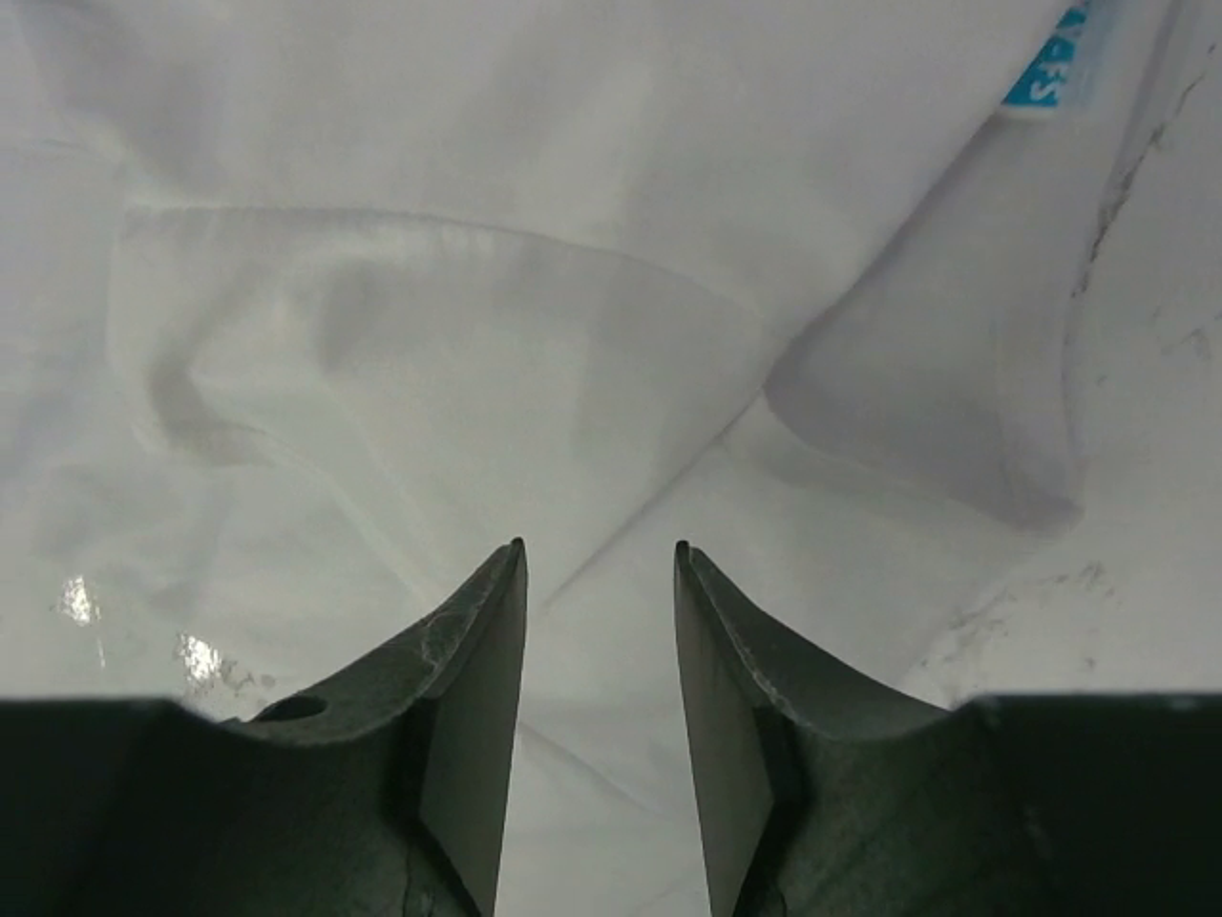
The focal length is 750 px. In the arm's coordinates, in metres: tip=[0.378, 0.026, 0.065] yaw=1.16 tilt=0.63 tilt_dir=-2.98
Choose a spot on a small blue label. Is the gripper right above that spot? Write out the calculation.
Small blue label: pixel (1047, 67)
Going straight down, the gripper lands at: (675, 472)
Gap right in the image ≈ 0.072 m
Gap up in the image ≈ 0.091 m
Image right, in the arm's axes = (cos(yaw), sin(yaw)) = (cos(1.16), sin(1.16)) = (0.399, 0.917)
Image up, in the arm's axes = (-sin(yaw), cos(yaw)) = (-0.917, 0.399)
Move = gap right × image right + gap up × image up = 0.072 × (0.399, 0.917) + 0.091 × (-0.917, 0.399) = (-0.055, 0.102) m
Goal = tip + move = (0.378, 0.026) + (-0.055, 0.102) = (0.323, 0.128) m
Length of the move = √((-0.055)² + 0.102²) = 0.116 m
Lined up (within 0.02 m)? 0.116 ≥ 0.02, so no
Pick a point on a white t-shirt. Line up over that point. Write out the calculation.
White t-shirt: pixel (440, 325)
Going straight down, the gripper lands at: (675, 472)
Gap right in the image ≈ -0.068 m
Gap up in the image ≈ 0.035 m
Image right, in the arm's axes = (cos(yaw), sin(yaw)) = (cos(1.16), sin(1.16)) = (0.399, 0.917)
Image up, in the arm's axes = (-sin(yaw), cos(yaw)) = (-0.917, 0.399)
Move = gap right × image right + gap up × image up = -0.068 × (0.399, 0.917) + 0.035 × (-0.917, 0.399) = (-0.059, -0.048) m
Goal = tip + move = (0.378, 0.026) + (-0.059, -0.048) = (0.319, -0.022) m
Length of the move = √((-0.059)² + (-0.048)²) = 0.076 m
Lined up before moving (within 0.02 m)? 0.076 ≥ 0.02, so no
